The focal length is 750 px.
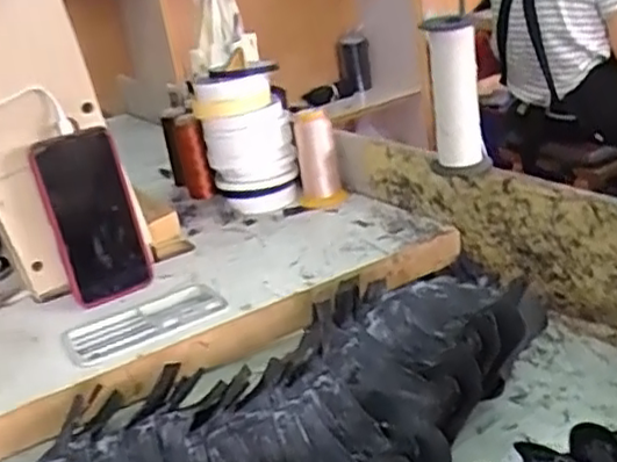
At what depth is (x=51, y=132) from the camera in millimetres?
724

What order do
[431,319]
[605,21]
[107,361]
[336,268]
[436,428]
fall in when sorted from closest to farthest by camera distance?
[436,428] < [431,319] < [107,361] < [336,268] < [605,21]

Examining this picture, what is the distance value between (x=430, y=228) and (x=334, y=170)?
7.36 inches

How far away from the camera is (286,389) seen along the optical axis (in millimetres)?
548

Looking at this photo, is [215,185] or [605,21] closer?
[215,185]

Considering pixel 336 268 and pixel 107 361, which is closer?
pixel 107 361

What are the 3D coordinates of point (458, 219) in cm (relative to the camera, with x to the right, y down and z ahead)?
(15.9, -1.2, 79.1)

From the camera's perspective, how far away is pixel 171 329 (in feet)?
2.25

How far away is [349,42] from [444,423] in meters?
1.83

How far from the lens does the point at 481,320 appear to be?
53.9 centimetres

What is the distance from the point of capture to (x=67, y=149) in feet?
2.57

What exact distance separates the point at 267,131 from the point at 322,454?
484 millimetres

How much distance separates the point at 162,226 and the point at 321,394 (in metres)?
0.42

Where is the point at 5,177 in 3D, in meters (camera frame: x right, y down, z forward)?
(-0.280, -0.050, 0.705)

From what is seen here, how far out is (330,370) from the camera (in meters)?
0.56

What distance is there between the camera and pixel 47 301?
0.79 meters

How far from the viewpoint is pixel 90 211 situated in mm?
955

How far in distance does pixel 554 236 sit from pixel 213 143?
45.6 centimetres

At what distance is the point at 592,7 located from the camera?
5.487ft

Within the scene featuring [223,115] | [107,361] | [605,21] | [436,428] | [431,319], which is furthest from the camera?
[605,21]

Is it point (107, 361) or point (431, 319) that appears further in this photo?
point (107, 361)

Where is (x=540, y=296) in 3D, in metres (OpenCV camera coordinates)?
(0.222, 0.063, 0.711)

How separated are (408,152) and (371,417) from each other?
0.37m
